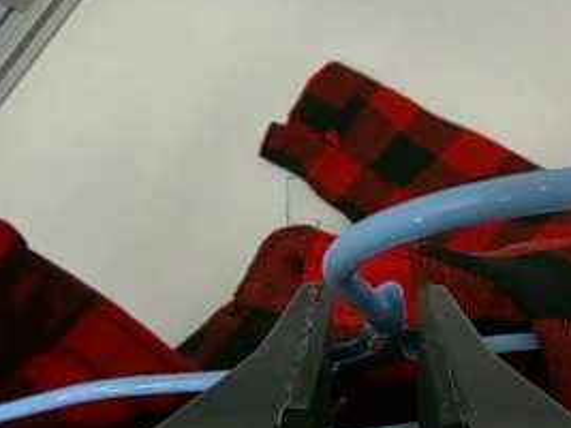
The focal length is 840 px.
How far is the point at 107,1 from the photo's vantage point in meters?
0.810

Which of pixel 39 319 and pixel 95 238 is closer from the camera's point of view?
pixel 39 319

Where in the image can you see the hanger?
[546,191]

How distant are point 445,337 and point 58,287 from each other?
0.479ft

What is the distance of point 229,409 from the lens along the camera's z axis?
9.1 centimetres

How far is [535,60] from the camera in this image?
63.2 centimetres

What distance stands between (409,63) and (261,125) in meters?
0.131

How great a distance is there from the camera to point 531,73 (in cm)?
62.9

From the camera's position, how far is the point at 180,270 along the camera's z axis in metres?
0.666

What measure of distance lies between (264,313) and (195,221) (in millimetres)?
135

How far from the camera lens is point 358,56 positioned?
68.9 cm

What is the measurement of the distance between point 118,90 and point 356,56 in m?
0.218

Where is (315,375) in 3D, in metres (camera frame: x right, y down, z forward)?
(0.004, 0.020, 0.104)

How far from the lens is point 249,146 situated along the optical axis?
0.690 metres

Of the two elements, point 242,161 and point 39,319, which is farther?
point 242,161

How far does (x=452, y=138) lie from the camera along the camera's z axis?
614mm

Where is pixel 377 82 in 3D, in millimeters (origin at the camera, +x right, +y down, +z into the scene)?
(74, -105, 662)
